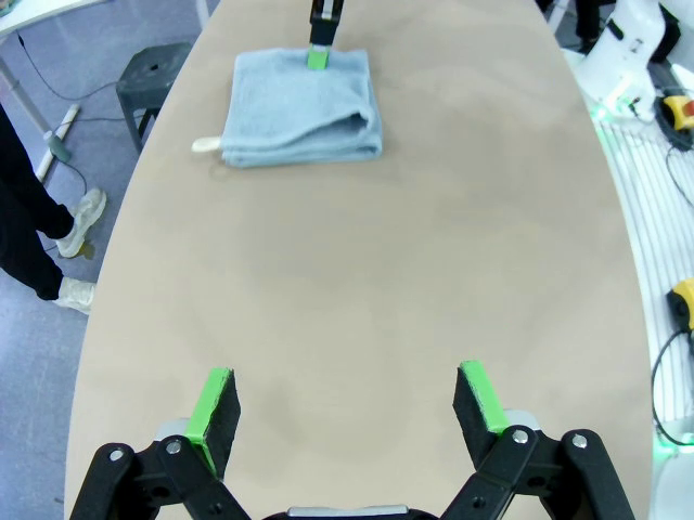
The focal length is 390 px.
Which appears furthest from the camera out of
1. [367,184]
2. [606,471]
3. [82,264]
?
[82,264]

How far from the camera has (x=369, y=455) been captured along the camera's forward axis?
300 mm

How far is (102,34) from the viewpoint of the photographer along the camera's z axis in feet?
6.19

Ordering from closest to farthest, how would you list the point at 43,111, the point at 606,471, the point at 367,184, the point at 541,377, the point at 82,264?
the point at 606,471
the point at 541,377
the point at 367,184
the point at 82,264
the point at 43,111

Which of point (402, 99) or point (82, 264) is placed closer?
point (402, 99)

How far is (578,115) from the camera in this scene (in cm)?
47.2

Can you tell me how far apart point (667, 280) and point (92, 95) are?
7.922 ft

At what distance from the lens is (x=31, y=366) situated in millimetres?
1126

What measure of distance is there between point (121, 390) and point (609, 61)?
37.36 inches

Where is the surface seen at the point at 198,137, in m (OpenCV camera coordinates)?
(-0.174, -0.153, 0.425)

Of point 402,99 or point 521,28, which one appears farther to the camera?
point 521,28

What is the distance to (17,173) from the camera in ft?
2.83

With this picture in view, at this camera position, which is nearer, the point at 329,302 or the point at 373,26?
the point at 329,302

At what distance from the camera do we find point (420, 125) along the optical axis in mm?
440

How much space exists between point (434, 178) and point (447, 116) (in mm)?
101

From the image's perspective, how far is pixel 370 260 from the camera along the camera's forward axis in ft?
1.21

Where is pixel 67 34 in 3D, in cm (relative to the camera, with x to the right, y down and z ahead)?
(-197.4, -164.8, 192.0)

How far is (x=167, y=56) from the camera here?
115.9 centimetres

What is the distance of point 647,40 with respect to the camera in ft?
1.61

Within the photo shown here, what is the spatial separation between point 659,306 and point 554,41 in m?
0.49

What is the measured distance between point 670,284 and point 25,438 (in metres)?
1.95

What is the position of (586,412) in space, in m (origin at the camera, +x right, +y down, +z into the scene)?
(0.233, 0.142, 0.314)

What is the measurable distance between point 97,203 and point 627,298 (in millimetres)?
1624
